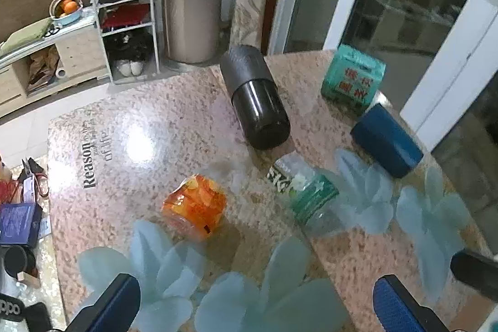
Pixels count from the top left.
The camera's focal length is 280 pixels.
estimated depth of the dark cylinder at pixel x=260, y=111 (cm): 37.1
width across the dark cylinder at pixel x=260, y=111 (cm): 7.0
